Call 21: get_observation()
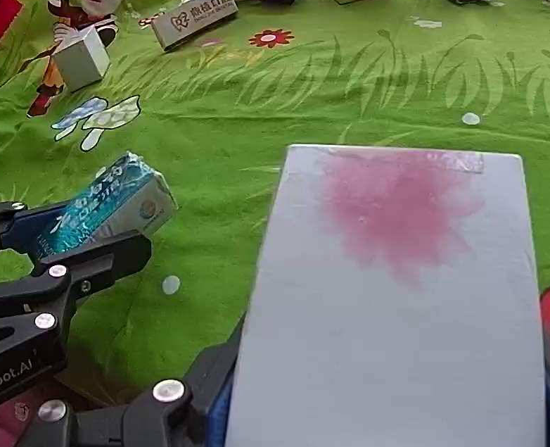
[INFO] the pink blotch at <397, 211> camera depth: 100 millimetres
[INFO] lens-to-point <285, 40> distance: 323 millimetres
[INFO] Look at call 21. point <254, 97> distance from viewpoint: 277 millimetres
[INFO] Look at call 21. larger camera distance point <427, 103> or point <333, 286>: Point <427, 103>
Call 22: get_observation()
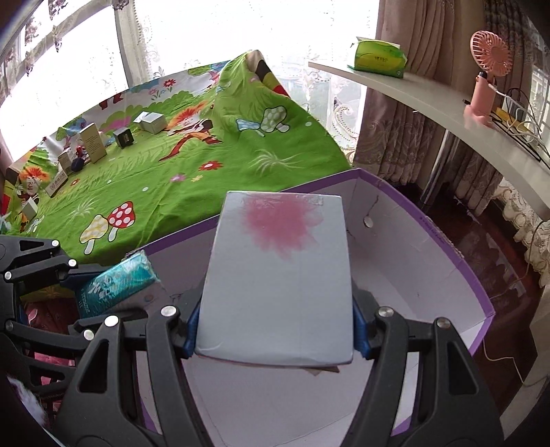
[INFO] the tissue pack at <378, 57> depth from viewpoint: 349 millimetres
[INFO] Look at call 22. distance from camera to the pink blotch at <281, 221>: 104 millimetres
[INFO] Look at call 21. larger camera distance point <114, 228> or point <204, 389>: Point <114, 228>
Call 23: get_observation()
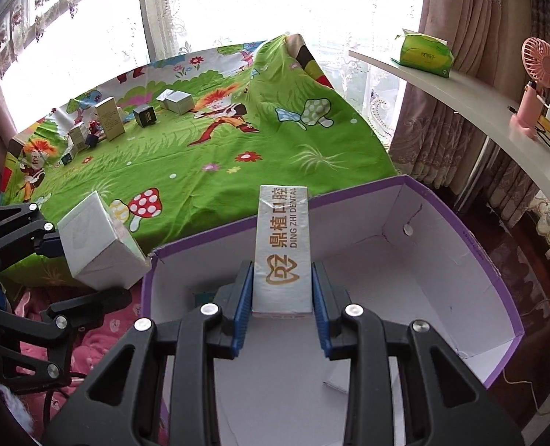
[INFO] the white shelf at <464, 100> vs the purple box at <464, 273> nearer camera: The purple box
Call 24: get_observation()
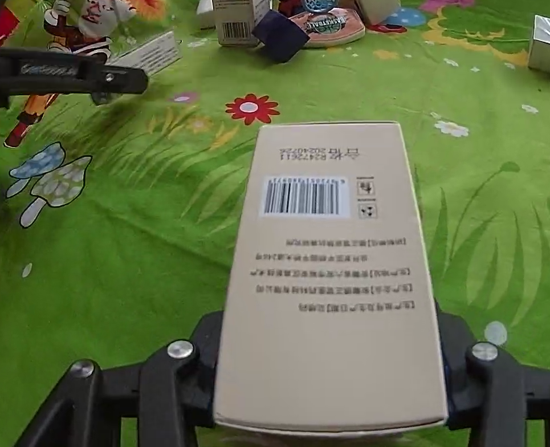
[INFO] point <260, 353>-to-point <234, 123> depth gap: 138 millimetres
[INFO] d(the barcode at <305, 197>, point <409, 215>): 28 millimetres
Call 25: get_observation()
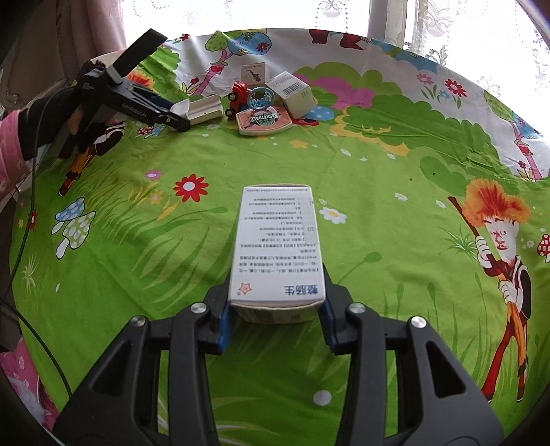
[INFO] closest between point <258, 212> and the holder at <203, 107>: Point <258, 212>
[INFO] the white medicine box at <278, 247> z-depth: 94 millimetres
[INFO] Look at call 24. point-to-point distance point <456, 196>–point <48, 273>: 213 millimetres
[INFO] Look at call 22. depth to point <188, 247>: 205 millimetres
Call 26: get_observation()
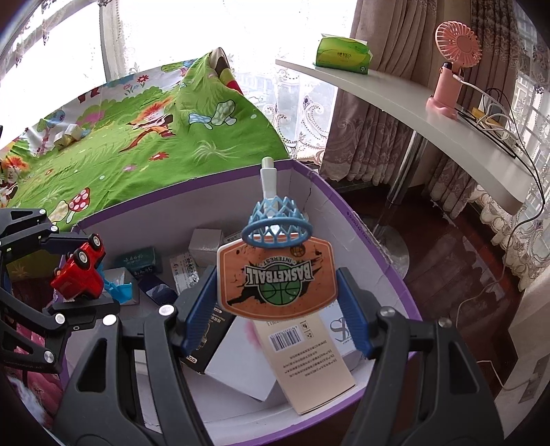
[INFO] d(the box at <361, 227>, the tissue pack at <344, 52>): 437 millimetres
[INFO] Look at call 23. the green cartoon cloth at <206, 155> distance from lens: 308 millimetres
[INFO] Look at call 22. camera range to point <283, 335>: 72 millimetres
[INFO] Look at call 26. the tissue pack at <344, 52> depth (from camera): 368 millimetres
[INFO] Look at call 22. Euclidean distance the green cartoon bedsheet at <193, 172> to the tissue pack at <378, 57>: 473 millimetres
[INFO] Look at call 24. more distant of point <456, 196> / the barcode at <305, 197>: Point <456, 196>
